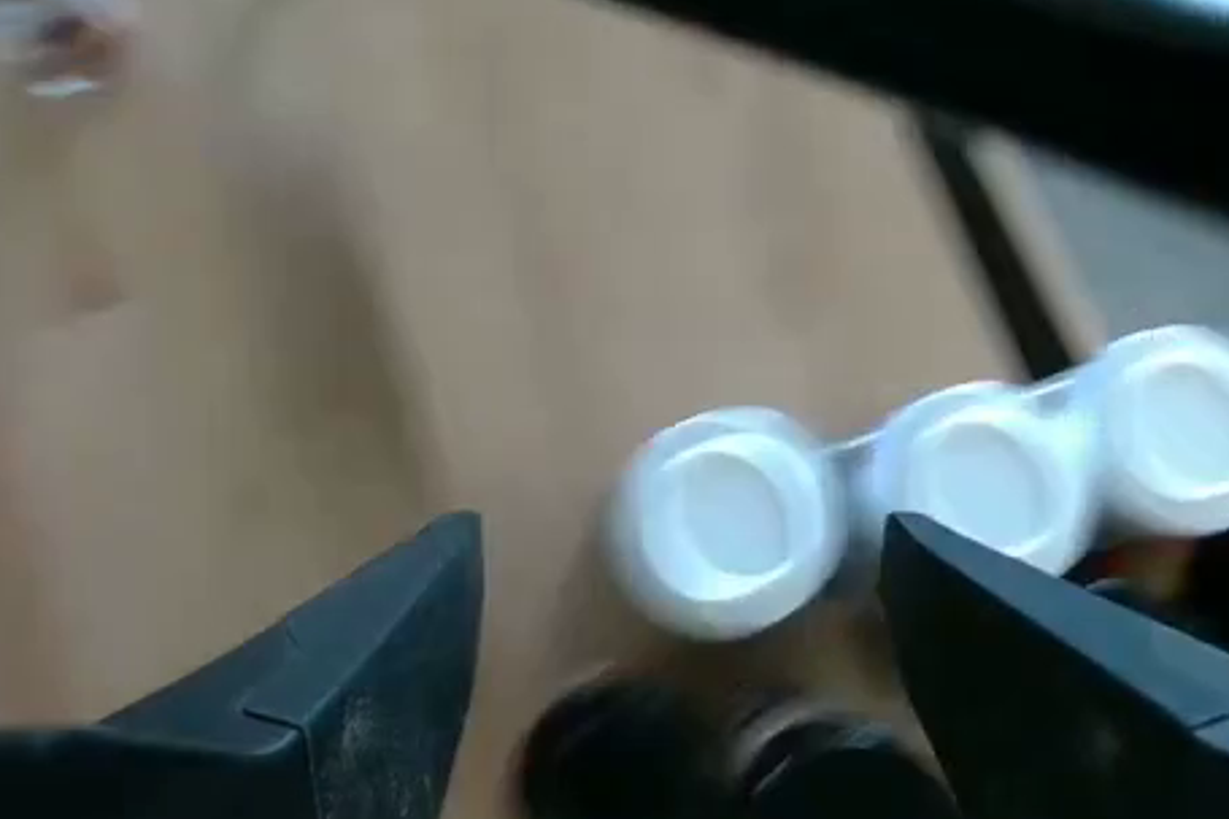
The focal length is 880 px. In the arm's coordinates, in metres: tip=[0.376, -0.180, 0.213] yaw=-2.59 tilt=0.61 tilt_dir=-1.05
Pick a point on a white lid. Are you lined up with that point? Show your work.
White lid: at (730, 520)
Going straight down, the gripper lands at: (652, 576)
Error right in the picture: about 0.016 m
Error up in the picture: about 0.011 m
Picture right, in the arm's axes = (cos(yaw), sin(yaw)) = (cos(-2.59), sin(-2.59)) = (-0.852, -0.524)
Picture up, in the arm's axes = (-sin(yaw), cos(yaw)) = (0.524, -0.852)
Move = error right * picture right + error up * picture up = 0.016 * (-0.852, -0.524) + 0.011 * (0.524, -0.852) = (-0.008, -0.018) m
New position = tip + move = (0.376, -0.180) + (-0.008, -0.018) = (0.368, -0.198) m
Length of the move = sqrt((-0.008)^2 + (-0.018)^2) = 0.01970 m
Lined up (within 0.02 m)? 0.01970 < 0.02, so yes
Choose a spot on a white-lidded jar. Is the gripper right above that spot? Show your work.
White-lidded jar: at (971, 460)
Going straight down, the gripper lands at: (652, 576)
Error right in the picture: about 0.068 m
Error up in the picture: about 0.024 m
Picture right, in the arm's axes = (cos(yaw), sin(yaw)) = (cos(-2.59), sin(-2.59)) = (-0.852, -0.524)
Picture up, in the arm's axes = (-sin(yaw), cos(yaw)) = (0.524, -0.852)
Move = error right * picture right + error up * picture up = 0.068 * (-0.852, -0.524) + 0.024 * (0.524, -0.852) = (-0.045, -0.056) m
New position = tip + move = (0.376, -0.180) + (-0.045, -0.056) = (0.331, -0.236) m
Length of the move = sqrt((-0.045)^2 + (-0.056)^2) = 0.072 m
Lined up (within 0.02 m)? 0.072 >= 0.02, so no
